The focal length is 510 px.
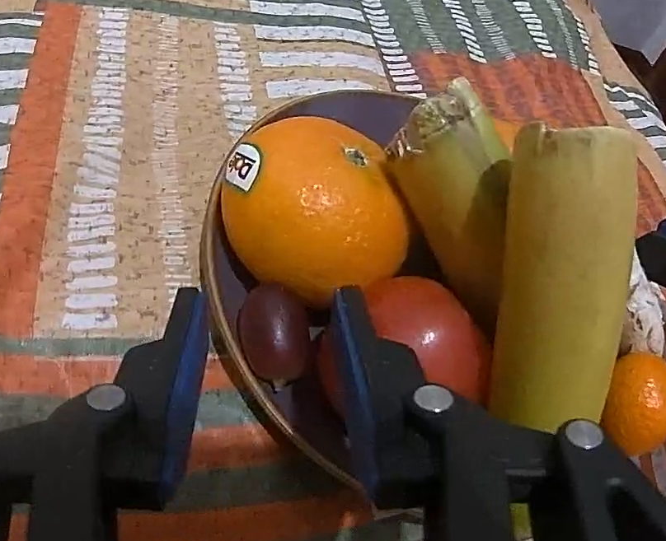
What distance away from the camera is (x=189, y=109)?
0.217 m

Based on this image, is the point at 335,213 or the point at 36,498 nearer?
the point at 36,498

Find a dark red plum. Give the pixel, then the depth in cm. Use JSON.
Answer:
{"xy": [274, 332], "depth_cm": 13.7}

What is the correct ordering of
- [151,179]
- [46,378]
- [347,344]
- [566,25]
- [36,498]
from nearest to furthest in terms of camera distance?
[36,498] → [347,344] → [46,378] → [151,179] → [566,25]

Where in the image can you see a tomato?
(424, 344)

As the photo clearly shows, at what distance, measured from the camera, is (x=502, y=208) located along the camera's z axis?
0.436 ft

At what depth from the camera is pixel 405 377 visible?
9.3 cm

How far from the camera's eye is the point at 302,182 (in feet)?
0.449

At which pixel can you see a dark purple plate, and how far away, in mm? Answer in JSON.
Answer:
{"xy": [227, 344], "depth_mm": 140}

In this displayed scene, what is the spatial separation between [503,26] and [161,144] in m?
0.274

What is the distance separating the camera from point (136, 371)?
8.9cm

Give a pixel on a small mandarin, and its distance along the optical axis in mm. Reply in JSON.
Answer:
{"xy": [643, 402], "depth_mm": 141}

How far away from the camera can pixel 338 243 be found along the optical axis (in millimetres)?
141

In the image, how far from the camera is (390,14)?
0.307 meters

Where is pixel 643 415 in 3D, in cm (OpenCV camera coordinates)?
(10.2, 5.2, 14.0)

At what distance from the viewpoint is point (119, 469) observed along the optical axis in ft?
0.231

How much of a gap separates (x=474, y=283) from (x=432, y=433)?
7.1cm

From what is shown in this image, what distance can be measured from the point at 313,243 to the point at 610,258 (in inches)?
3.05

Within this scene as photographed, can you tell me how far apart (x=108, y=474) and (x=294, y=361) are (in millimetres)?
73

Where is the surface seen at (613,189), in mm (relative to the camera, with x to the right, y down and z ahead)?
(63, -15, 99)

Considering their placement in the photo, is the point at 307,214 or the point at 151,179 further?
the point at 151,179
